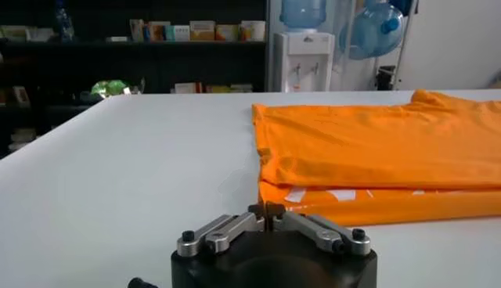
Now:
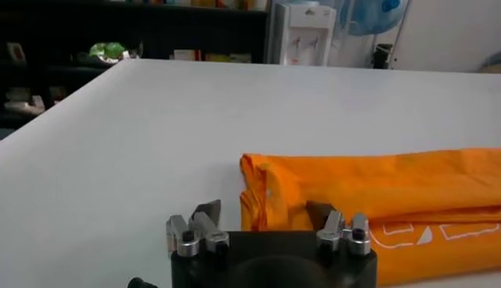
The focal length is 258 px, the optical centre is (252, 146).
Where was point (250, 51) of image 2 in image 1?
[251, 80]
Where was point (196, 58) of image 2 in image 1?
[197, 90]
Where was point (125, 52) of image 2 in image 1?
[126, 89]
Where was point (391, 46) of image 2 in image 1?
[393, 68]
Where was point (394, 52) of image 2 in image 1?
[397, 73]
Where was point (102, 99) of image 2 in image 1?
[72, 142]
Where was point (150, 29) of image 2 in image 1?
[151, 65]
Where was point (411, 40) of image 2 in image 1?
[413, 60]
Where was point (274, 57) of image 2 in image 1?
[275, 85]
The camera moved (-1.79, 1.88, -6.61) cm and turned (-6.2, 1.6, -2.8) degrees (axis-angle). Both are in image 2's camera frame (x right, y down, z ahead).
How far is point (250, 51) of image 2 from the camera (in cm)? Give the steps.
Match in image 1: (251, 80)
Lens distortion: small
With the camera's turn undone = (251, 80) rotated by (6.2, -1.6, 2.8) degrees = (248, 49)
Shift in x = 248 - 250 = -2 px, too small to triangulate
Estimated depth ≈ 183.8 cm
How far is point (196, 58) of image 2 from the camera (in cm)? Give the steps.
Match in image 1: (197, 90)
Lens distortion: small
With the camera's turn undone = (197, 90) rotated by (6.2, -1.6, 2.8) degrees = (191, 57)
Shift in x = 191 - 196 = -5 px, too small to triangulate
Estimated depth ≈ 177.1 cm
